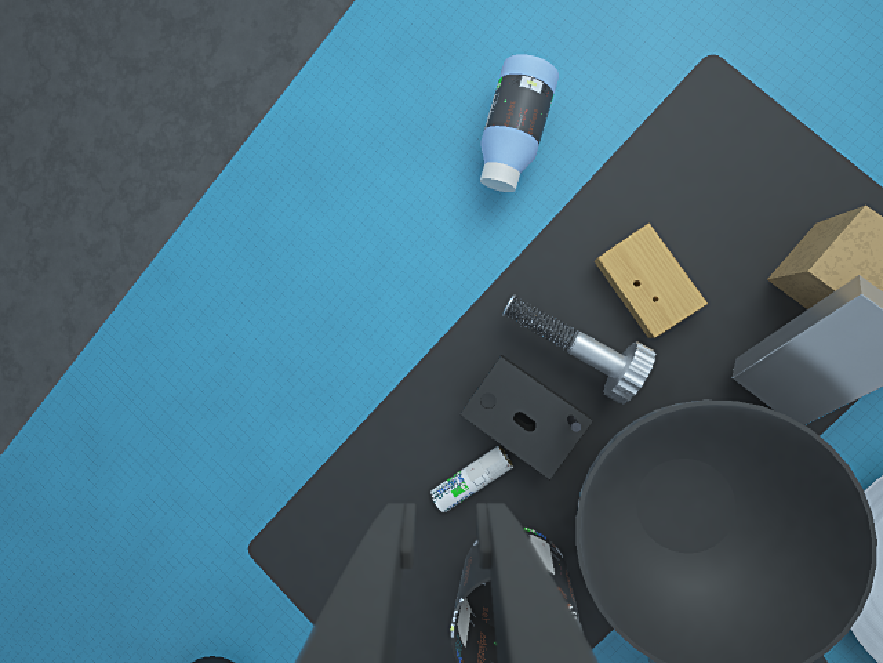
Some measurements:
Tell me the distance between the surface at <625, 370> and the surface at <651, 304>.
6 centimetres
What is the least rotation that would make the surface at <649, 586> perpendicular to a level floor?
44 deg
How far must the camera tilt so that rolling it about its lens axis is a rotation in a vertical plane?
82 deg
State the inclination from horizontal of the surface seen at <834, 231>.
89 deg
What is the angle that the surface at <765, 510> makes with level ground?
37 deg
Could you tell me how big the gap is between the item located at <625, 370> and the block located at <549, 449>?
2 centimetres
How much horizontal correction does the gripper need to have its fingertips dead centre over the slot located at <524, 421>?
4 centimetres
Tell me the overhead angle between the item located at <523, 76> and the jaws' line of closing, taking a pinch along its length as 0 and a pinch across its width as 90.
73 deg
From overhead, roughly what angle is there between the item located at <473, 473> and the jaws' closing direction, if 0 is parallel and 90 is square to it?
35 deg
